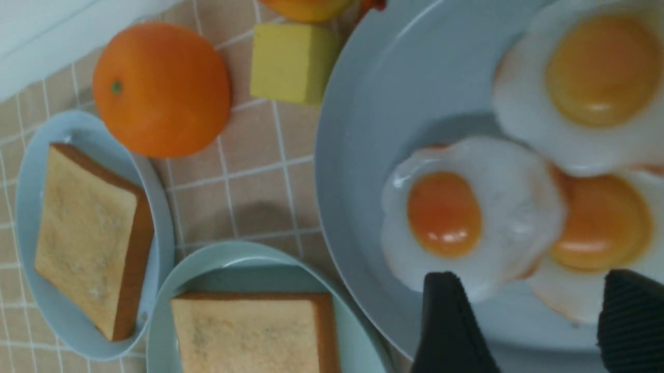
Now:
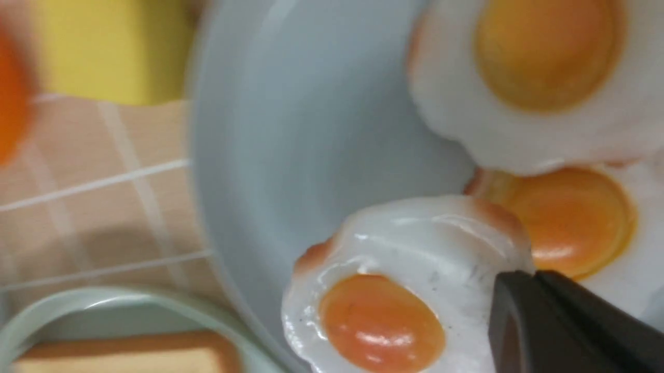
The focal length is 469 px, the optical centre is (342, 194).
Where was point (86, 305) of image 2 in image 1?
[229, 262]
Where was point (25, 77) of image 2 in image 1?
[229, 89]
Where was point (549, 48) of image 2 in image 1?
[600, 75]
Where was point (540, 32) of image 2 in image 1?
[593, 63]
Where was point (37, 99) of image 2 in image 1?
[235, 108]
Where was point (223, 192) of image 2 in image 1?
[344, 178]
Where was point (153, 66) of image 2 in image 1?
[314, 79]
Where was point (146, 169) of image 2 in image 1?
[293, 161]
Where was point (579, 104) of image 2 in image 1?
[625, 120]
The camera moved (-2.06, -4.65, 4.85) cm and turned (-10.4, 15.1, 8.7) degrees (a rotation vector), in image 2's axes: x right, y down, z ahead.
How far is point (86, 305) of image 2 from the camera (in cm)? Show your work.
In image 1: (229, 262)
Lens distortion: small
Corrected for the turn = (229, 262) rotated by (10.4, -15.1, -8.7) degrees = (95, 207)
Shift in y = 207 - 305 = -98 px
Pixels from centre = 207 - 194 = 13 px
Depth = (focal length · move down - pixels from centre · move ahead) / shift = (469 · (-4.65) - 13 · 4.85) / (-98) = (-2180.85 - 63.05) / (-98) = -2243.9 / (-98) = 22.9 cm
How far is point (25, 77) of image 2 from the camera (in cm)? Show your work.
In image 1: (229, 89)
Lens distortion: small
Corrected for the turn = (229, 89) rotated by (10.4, -15.1, -8.7) degrees = (48, 9)
Shift in y = 9 - 77 = -68 px
Pixels from centre = 9 - 194 = -185 px
Depth = (focal length · move down - pixels from centre · move ahead) / shift = (469 · (-4.65) - (-185) · 4.85) / (-68) = (-2180.85 - (-897.25)) / (-68) = -1283.6 / (-68) = 18.9 cm
